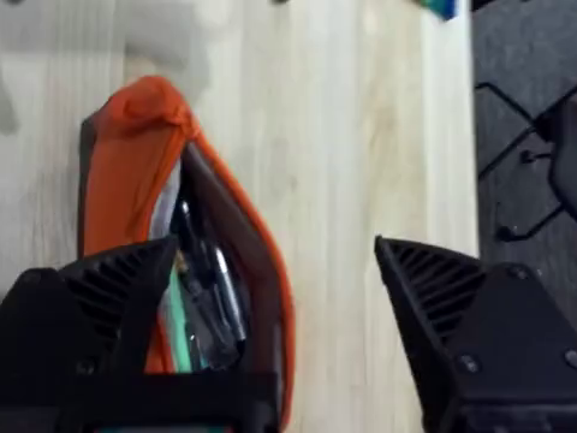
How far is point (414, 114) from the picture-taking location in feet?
1.57

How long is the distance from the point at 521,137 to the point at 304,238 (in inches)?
71.25

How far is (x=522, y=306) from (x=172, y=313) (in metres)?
0.19

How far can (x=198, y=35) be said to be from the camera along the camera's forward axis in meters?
0.34

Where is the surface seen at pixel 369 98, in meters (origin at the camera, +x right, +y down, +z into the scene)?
(0.081, -0.119, 0.441)

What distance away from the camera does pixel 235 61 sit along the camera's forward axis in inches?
13.99

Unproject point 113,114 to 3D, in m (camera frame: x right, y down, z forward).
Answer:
(-0.098, -0.057, 0.241)

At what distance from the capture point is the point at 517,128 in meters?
2.50

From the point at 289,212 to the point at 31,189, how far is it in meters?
0.19

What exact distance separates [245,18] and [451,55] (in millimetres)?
284

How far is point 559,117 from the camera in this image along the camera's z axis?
5.886 ft

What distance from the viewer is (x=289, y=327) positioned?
23.9cm

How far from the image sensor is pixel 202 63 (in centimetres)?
33.9

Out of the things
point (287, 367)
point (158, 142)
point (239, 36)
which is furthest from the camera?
point (239, 36)

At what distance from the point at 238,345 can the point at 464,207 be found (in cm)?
34.1

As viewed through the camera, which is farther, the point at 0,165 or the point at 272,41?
the point at 272,41

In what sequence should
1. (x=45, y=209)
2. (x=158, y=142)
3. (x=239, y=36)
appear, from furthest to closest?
1. (x=239, y=36)
2. (x=45, y=209)
3. (x=158, y=142)

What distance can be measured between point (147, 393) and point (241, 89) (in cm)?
29.6

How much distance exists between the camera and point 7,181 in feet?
0.84

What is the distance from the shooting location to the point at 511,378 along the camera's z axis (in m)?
0.11

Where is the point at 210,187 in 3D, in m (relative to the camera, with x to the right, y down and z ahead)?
(-0.042, -0.016, 0.235)

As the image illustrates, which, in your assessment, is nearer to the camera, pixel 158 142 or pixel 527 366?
pixel 527 366

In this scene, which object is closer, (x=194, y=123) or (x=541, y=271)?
(x=194, y=123)
